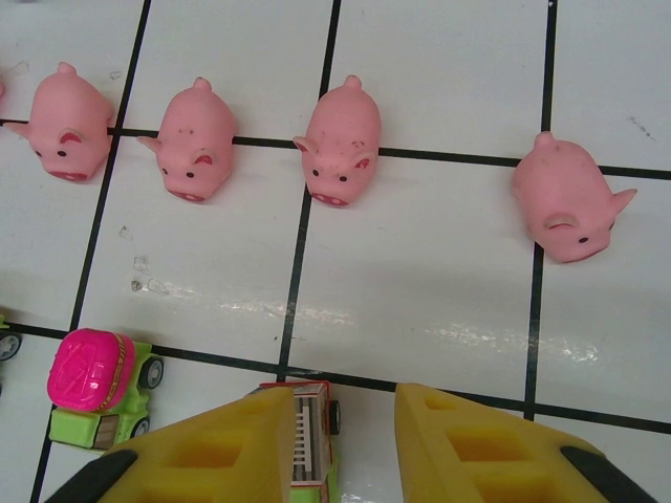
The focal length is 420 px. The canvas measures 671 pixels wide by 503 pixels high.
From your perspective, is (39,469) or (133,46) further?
(133,46)

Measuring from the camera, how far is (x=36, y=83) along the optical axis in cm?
21.3

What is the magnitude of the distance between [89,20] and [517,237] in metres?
0.24

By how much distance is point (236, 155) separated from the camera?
19.3 cm

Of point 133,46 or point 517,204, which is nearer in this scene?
point 517,204

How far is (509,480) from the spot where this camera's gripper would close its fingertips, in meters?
0.04

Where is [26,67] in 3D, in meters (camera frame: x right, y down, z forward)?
(-0.162, -0.099, 0.216)

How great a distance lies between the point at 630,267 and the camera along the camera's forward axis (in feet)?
0.54

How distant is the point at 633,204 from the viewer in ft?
0.56

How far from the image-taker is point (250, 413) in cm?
7.7

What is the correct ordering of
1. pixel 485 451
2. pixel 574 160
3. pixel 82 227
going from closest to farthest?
pixel 485 451 < pixel 574 160 < pixel 82 227

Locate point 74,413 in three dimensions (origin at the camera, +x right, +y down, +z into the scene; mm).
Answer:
(-96, 58, 151)

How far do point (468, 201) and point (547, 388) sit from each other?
8.1cm

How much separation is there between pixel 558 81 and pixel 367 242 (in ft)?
0.36

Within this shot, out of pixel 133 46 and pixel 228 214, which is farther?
pixel 133 46

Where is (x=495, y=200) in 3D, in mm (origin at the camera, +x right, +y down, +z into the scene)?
(68, -24, 176)

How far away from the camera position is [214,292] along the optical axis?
0.603ft

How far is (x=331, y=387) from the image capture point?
0.17m

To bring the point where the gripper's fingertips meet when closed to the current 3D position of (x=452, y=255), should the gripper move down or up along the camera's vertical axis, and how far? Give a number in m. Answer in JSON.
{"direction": "up", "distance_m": 0.035}

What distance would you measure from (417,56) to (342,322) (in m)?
0.13

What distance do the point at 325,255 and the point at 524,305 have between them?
8.5 centimetres

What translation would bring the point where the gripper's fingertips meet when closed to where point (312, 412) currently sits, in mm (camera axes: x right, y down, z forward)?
(-9, 17, 43)

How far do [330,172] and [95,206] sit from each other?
0.12 m

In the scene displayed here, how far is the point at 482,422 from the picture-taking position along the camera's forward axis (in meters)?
0.07

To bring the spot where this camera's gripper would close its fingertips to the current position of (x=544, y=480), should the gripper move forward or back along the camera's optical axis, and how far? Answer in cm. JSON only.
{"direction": "back", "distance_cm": 3.7}

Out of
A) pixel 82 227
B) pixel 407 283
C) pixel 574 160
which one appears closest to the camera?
pixel 574 160

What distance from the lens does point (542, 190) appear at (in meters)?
0.15
